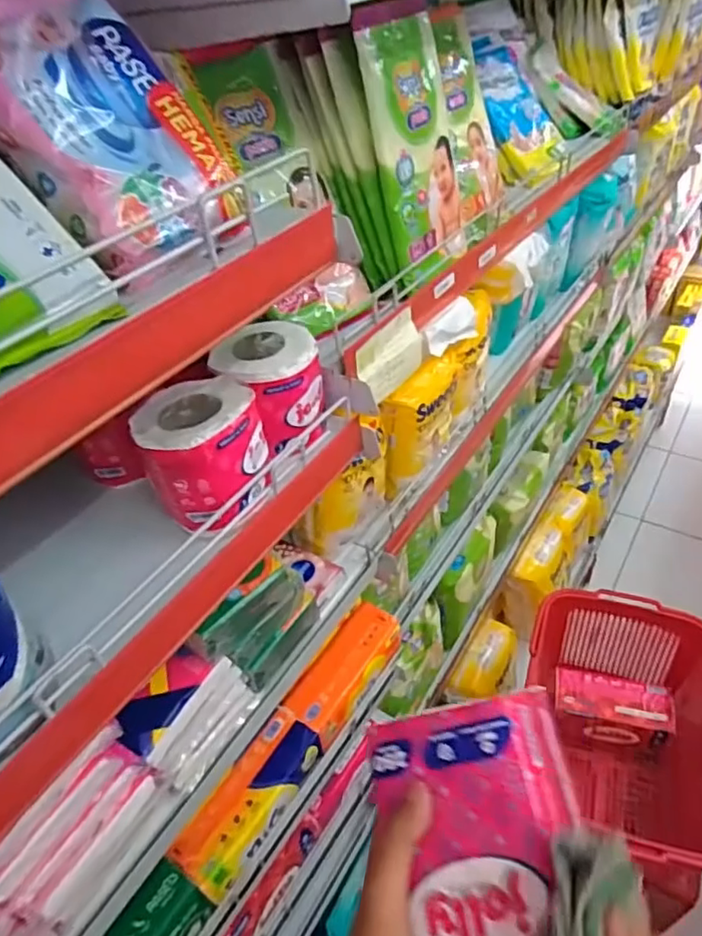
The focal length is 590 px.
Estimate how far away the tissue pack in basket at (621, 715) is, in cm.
104.1
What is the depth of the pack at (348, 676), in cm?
72.9
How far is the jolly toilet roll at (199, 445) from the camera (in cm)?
46.5
